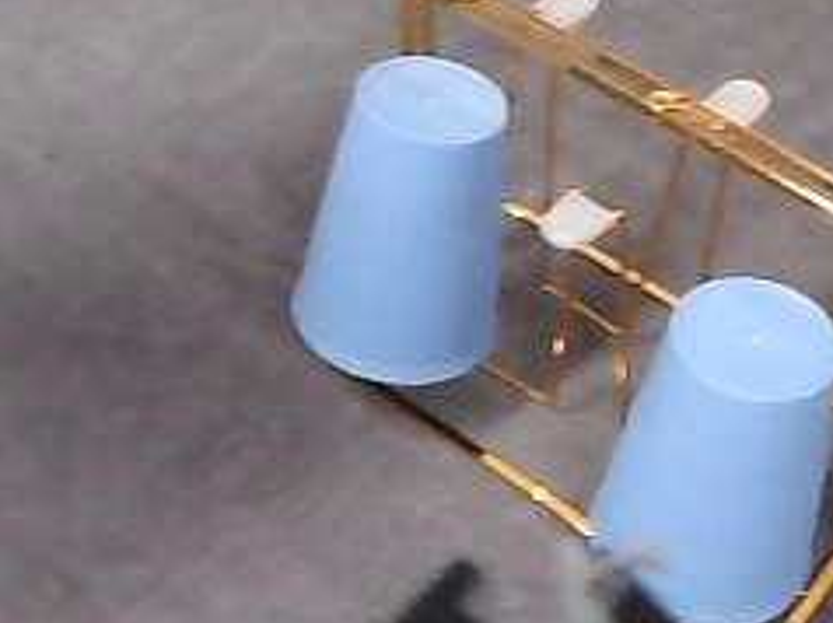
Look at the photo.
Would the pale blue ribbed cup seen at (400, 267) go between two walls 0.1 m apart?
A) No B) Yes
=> B)
